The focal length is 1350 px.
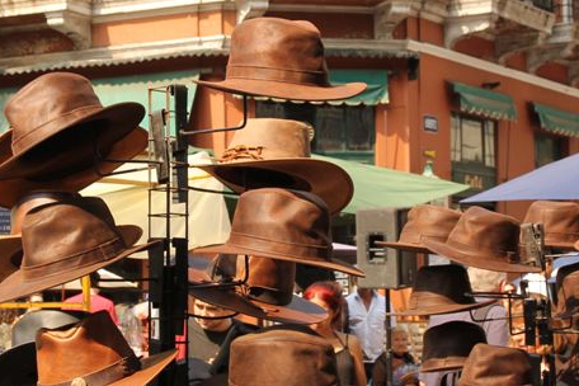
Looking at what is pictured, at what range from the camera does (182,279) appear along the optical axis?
3.63 meters

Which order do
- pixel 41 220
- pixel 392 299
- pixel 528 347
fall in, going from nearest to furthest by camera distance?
pixel 41 220, pixel 528 347, pixel 392 299

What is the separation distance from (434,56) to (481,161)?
2111 millimetres

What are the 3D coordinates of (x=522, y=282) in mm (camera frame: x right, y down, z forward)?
(833, 321, 4879)

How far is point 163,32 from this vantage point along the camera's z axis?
1572cm

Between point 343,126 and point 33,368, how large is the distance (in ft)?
41.8

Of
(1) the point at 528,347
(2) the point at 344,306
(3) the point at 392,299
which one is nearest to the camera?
(1) the point at 528,347

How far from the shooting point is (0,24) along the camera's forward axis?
16131mm

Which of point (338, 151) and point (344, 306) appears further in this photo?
point (338, 151)

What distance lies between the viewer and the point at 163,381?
3.57m

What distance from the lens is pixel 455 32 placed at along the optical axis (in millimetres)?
16778

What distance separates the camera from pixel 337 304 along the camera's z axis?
338 inches

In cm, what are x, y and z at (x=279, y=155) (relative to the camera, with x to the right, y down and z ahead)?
(-3, -11, 380)

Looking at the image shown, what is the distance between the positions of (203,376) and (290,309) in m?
0.33

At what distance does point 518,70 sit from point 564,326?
1448cm

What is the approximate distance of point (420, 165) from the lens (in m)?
16.5

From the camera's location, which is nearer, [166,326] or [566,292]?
[166,326]

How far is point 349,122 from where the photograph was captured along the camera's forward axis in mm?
16337

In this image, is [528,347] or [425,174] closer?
[528,347]

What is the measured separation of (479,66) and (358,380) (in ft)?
34.6

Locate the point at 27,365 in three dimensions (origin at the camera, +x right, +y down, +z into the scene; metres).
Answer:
(-0.71, 0.47, 3.66)

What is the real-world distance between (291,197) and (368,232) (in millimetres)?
7113

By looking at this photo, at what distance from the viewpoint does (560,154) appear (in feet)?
67.5
